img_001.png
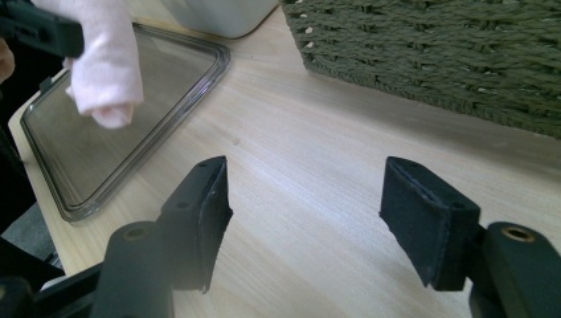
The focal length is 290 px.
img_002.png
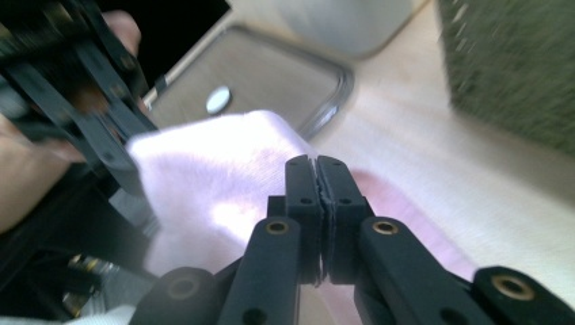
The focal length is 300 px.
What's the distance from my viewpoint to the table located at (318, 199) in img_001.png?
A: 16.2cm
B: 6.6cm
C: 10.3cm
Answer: A
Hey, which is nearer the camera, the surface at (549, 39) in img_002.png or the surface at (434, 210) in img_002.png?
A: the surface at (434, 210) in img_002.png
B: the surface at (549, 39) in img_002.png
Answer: B
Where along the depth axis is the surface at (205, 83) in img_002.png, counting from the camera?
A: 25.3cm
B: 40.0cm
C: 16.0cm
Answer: B
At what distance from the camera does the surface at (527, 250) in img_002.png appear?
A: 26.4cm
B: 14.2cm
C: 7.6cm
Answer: B
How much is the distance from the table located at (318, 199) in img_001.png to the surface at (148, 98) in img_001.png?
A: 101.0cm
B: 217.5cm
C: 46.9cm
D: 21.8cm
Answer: D
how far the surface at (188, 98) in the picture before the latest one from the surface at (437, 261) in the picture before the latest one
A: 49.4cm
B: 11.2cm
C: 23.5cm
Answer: C
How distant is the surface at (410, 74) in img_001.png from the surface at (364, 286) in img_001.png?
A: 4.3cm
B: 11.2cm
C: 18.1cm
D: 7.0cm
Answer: B
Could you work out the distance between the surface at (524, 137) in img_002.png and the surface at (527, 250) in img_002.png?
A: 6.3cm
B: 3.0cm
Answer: A
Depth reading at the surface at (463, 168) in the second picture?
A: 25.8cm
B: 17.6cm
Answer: B
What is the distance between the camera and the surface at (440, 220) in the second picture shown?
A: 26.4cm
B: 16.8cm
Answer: B
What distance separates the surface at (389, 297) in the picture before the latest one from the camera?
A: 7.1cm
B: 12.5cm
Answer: B
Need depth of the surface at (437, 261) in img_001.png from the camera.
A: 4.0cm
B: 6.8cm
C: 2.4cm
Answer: B
